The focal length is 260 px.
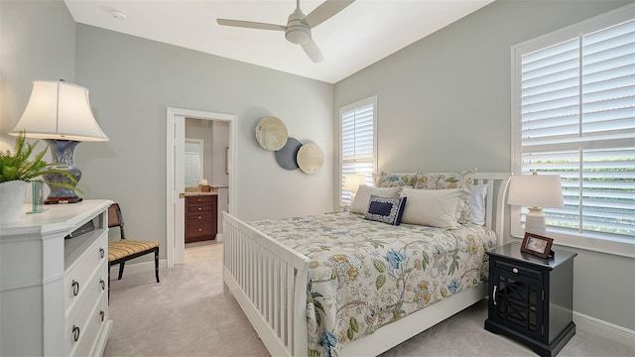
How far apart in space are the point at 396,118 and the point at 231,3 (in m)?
2.40

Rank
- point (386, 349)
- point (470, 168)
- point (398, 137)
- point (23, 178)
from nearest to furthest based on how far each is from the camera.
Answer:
point (23, 178)
point (386, 349)
point (470, 168)
point (398, 137)

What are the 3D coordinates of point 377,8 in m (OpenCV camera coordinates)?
(0.61, -1.74, 2.68)

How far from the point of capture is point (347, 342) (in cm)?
141

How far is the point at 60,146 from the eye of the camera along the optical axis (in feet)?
5.58

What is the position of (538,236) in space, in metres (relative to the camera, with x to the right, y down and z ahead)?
(1.70, 0.45, 2.01)

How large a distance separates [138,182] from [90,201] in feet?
5.57

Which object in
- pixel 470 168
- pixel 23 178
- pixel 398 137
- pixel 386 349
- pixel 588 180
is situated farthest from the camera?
pixel 398 137

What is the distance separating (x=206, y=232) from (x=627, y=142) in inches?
213

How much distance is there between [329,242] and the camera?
1797 mm

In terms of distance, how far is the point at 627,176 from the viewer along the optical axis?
1.86 metres

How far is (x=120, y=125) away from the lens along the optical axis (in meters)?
3.19

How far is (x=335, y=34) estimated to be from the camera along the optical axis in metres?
3.16

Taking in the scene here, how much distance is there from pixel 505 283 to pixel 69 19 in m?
4.80

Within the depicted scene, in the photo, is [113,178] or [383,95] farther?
[383,95]

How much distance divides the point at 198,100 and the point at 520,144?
12.5 ft

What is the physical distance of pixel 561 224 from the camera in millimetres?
2168

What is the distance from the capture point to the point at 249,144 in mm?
4059

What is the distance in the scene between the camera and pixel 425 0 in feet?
8.41

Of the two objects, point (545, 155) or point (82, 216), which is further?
point (545, 155)

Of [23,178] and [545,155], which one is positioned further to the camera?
[545,155]

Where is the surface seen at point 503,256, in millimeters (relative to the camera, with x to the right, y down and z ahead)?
(1420, 595, 1998)

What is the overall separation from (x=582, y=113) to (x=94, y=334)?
3718 millimetres
